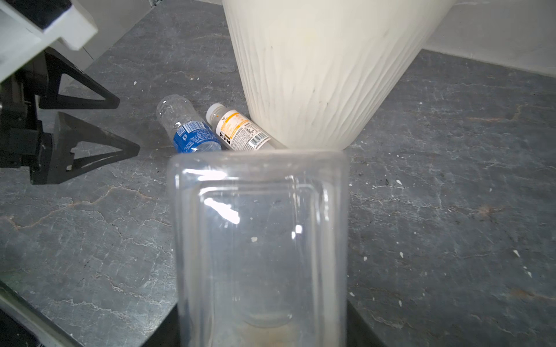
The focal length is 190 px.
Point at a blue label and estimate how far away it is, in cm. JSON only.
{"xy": [194, 133], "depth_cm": 29.2}
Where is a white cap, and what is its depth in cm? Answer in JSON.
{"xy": [217, 105], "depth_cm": 33.6}
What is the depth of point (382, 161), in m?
0.329
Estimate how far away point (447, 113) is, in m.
0.364
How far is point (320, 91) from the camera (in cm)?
20.1
